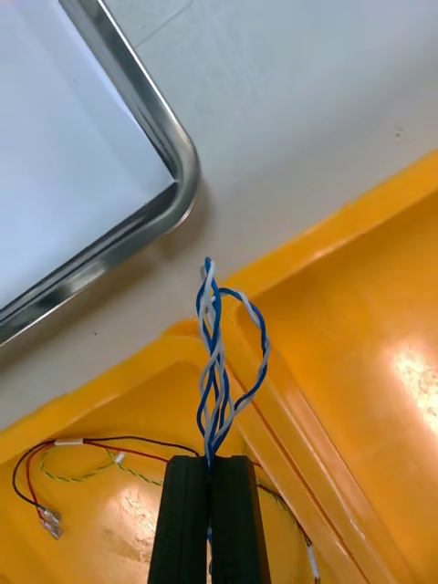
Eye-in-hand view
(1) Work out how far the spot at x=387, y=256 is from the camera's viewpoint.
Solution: About 241 mm.
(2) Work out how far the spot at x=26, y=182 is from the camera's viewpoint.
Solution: About 249 mm.
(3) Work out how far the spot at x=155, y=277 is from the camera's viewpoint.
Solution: About 258 mm.
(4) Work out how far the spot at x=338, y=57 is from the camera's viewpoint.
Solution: About 225 mm.
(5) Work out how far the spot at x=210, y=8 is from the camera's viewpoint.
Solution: About 224 mm.
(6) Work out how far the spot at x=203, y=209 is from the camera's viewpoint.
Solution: About 247 mm.
